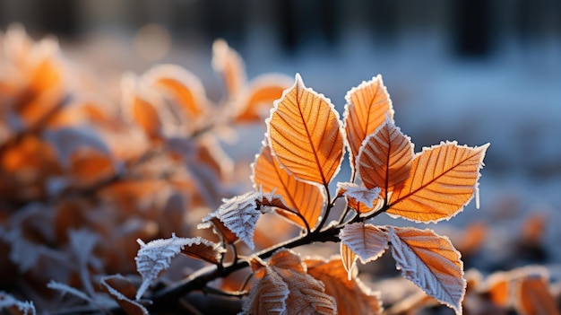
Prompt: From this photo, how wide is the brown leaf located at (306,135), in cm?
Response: 4.3cm

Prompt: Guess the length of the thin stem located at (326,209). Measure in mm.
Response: Approximately 28mm.

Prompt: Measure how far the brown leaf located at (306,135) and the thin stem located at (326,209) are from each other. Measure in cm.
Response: About 4.8cm apart.

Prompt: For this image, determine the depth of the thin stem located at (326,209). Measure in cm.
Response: Somewhere near 61.4cm.

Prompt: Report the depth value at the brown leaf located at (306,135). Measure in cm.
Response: Maybe 60.4cm.

